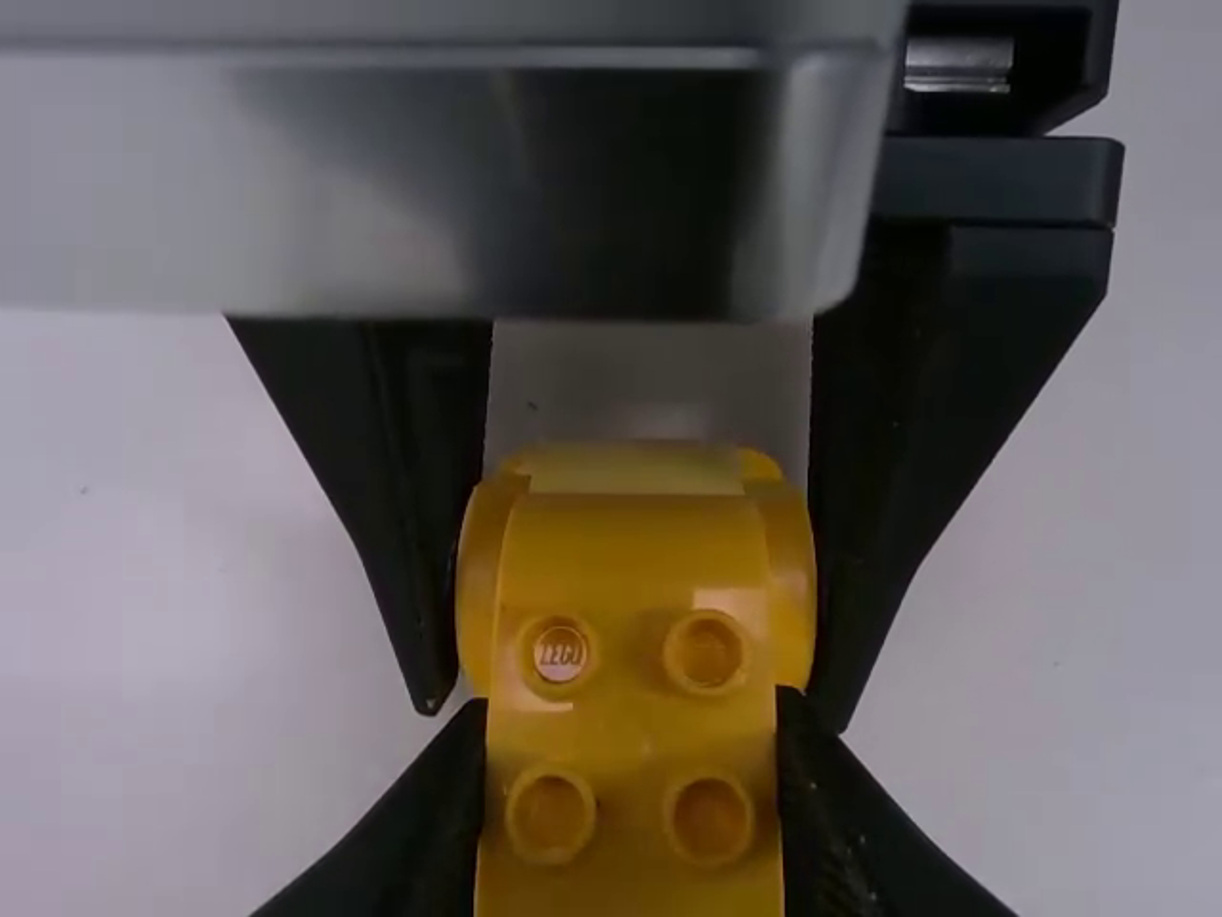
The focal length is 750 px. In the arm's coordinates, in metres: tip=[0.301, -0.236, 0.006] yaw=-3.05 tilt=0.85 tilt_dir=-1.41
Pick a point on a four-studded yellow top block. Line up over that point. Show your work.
Four-studded yellow top block: pixel (638, 574)
Spot straight below the gripper: (631, 736)
Gap right in the image ~ 0.003 m
Gap up in the image ~ 0.018 m
Image right, in the arm's axes = (cos(yaw), sin(yaw)) = (cos(-3.05), sin(-3.05)) = (-0.996, -0.091)
Image up, in the arm's axes = (-sin(yaw), cos(yaw)) = (0.091, -0.996)
Move = gap right * image right + gap up * image up = 0.003 * (-0.996, -0.091) + 0.018 * (0.091, -0.996) = (-0.001, -0.018) m
Goal = tip + move = (0.301, -0.236) + (-0.001, -0.018) = (0.300, -0.254) m
Length of the move = sqrt((-0.001)**2 + (-0.018)**2) = 0.018 m
Lined up already (within 0.02 m)? 0.018 < 0.02, so yes
